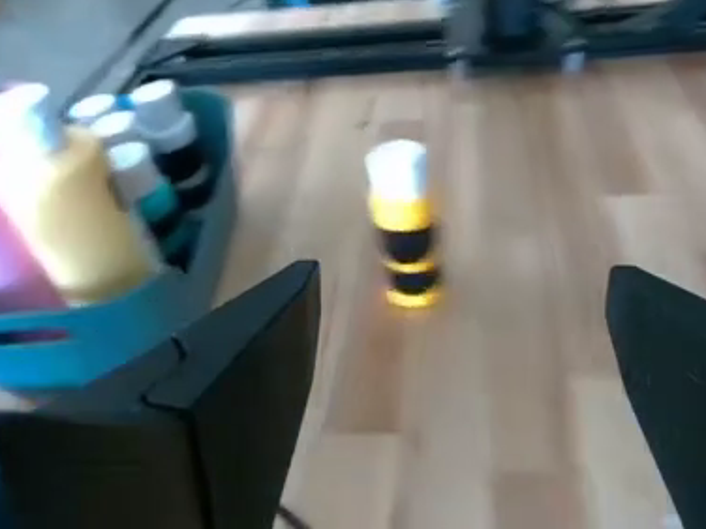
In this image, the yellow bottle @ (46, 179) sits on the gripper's left.
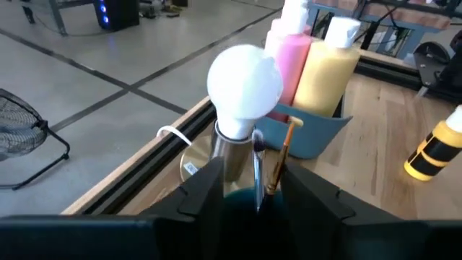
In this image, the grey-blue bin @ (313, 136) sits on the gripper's right.
